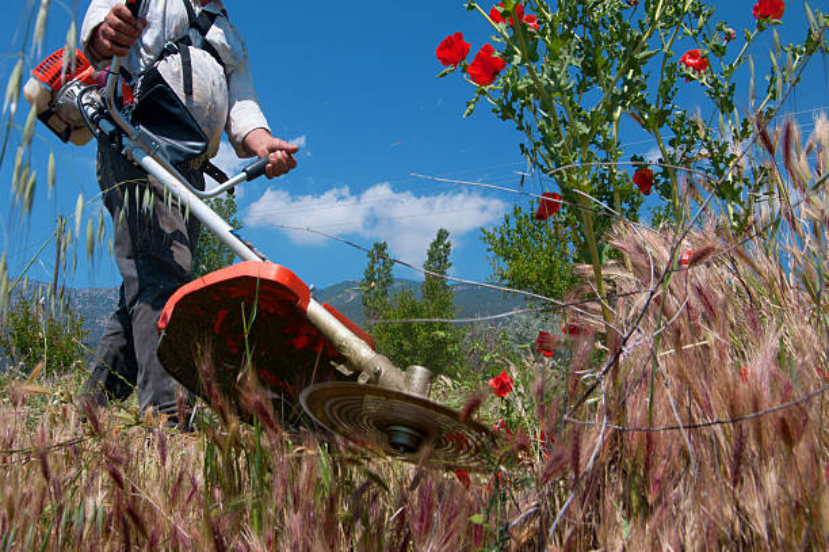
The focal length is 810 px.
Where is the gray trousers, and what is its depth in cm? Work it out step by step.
Pixel: (144, 282)
Edge pixels: (141, 410), (144, 171)
Size in pixels = sqrt((144 - 141)**2 + (410 - 171)**2) = 239 px
Physical size ~ 69.5 cm
Distance = focal length * physical size / size in pixels = 810 * 69.5 / 239 = 235.5 cm
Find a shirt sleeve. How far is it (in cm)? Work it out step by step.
Pixel: (243, 105)
Edge pixels: (241, 42), (243, 156)
Size in pixels = sqrt((243 - 241)**2 + (156 - 42)**2) = 114 px
Physical size ~ 36.6 cm
Distance = focal length * physical size / size in pixels = 810 * 36.6 / 114 = 260.1 cm
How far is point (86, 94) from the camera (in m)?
2.27
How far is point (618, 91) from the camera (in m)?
2.00
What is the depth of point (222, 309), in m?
1.64
